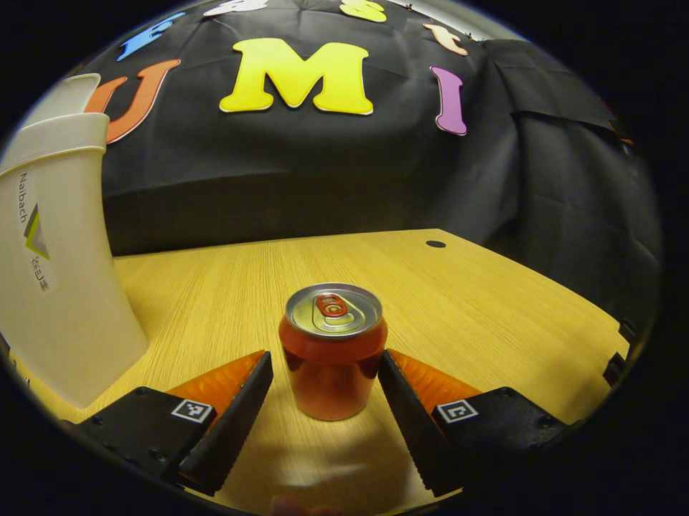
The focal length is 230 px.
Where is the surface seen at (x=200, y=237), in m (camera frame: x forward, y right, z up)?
(0.452, -0.330, 0.056)

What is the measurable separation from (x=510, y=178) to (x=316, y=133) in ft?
2.19

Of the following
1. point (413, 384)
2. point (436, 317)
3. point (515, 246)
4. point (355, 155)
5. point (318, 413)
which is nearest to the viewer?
point (413, 384)

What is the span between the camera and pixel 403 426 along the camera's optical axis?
80mm

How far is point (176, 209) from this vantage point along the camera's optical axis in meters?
0.39

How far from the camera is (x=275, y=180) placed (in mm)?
448

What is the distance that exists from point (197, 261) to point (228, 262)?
3.11 inches

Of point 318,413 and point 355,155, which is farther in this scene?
point 355,155

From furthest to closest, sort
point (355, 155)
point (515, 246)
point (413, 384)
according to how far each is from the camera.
point (515, 246), point (355, 155), point (413, 384)

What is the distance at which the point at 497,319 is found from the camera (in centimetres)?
25.3

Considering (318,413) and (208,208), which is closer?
(318,413)

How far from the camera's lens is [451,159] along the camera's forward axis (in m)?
0.56

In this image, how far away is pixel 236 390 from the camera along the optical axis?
0.279 feet

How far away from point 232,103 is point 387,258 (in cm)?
49.0

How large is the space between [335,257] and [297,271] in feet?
0.30

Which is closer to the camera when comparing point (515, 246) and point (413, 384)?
point (413, 384)

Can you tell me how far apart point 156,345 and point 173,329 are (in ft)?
0.12

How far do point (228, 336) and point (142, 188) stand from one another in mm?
419

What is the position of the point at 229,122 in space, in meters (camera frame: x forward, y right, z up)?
(0.346, -0.228, 0.316)

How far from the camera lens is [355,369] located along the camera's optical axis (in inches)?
4.20

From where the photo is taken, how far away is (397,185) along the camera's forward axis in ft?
1.79

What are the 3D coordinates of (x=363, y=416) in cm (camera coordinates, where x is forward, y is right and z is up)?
(13.8, 1.7, -14.0)

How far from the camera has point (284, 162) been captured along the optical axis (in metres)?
0.43
